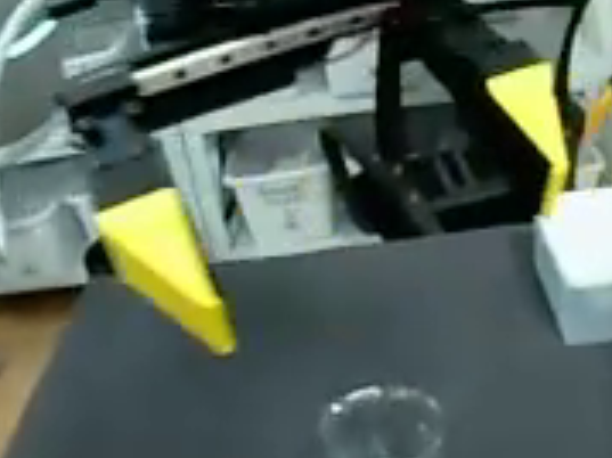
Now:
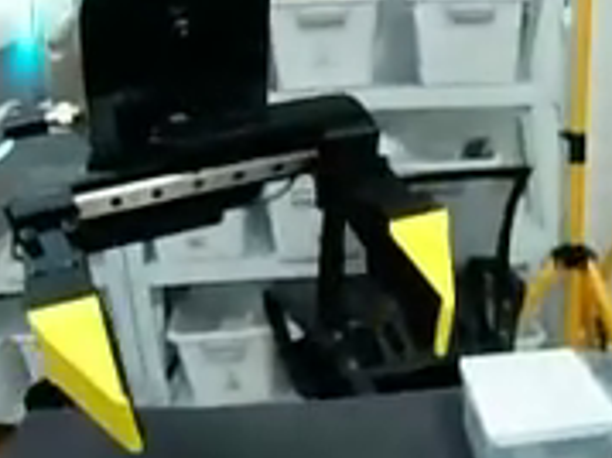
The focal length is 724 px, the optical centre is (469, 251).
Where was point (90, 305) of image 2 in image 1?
[165, 200]
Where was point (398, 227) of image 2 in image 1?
[496, 84]
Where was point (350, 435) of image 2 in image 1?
[425, 285]
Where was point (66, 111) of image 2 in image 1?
out of view
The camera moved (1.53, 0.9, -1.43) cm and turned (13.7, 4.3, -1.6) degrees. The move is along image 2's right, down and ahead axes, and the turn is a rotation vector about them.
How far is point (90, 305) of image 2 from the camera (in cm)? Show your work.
In image 1: (165, 200)
Lens distortion: too large to triangulate
Depth by eye: about 16.6 cm
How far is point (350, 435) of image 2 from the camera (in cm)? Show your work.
In image 1: (425, 285)
Lens distortion: too large to triangulate
Depth by eye: about 62.9 cm
